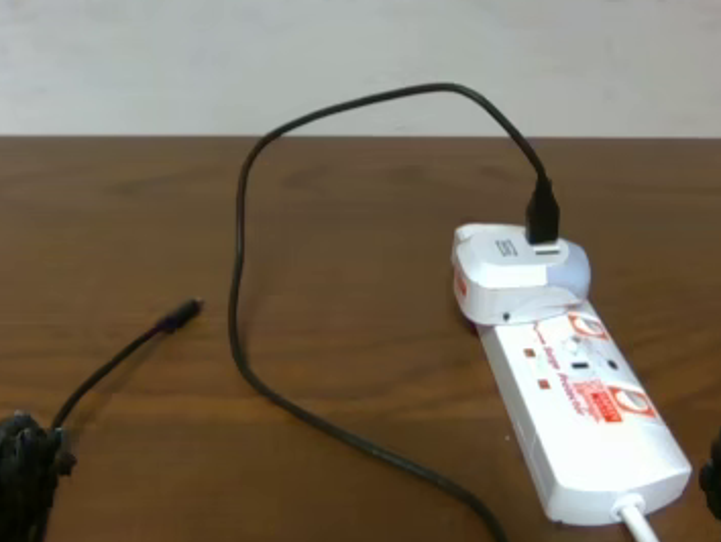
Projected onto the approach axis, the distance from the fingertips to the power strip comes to 14.1 cm.
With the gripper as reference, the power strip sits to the right.
